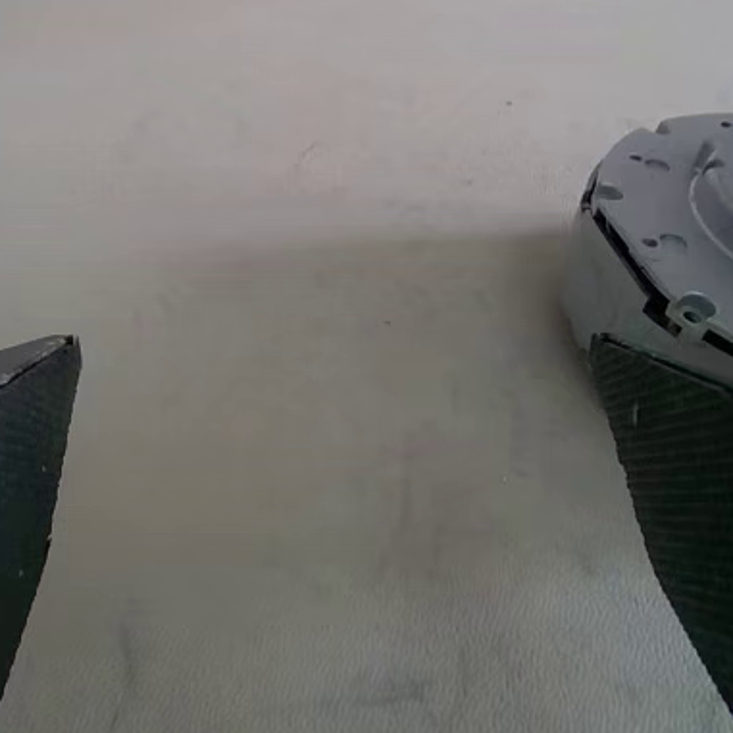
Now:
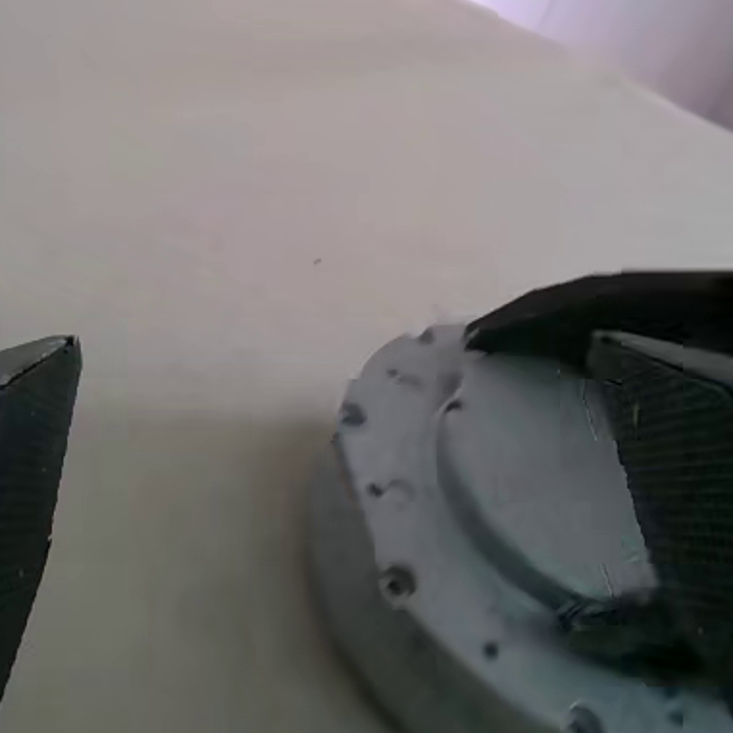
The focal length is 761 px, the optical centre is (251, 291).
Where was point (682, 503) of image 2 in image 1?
on the gripper
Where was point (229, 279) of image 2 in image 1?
[422, 130]
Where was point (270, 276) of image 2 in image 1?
[462, 121]
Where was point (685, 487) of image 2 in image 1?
on the gripper
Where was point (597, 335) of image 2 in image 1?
on the gripper
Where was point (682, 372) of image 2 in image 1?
on the gripper
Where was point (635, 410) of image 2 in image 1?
on the gripper
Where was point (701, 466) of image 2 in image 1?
on the gripper
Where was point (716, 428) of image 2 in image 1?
on the gripper
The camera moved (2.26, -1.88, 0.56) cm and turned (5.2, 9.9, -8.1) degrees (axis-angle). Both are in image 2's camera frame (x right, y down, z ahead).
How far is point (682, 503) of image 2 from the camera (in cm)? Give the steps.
Match in image 1: it moves with the camera, so can't triangulate
Depth by eye ≈ 8.3 cm
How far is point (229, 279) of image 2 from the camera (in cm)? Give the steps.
Match in image 1: (422, 130)
Lens distortion: small
Corrected for the turn = (422, 130) rotated by (-5.2, -9.9, 8.1) degrees = (302, 220)
Parallax in x = 302 - 229 = 73 px
Pixels from centre = 302 - 251 = 51 px
Depth = (focal length * move right - pixels from centre * move ahead) / parallax = (761 * 2.26 - 51 * 0.56) / 73 = (1719.86 - 28.56) / 73 = 1691.3 / 73 = 23.2 cm
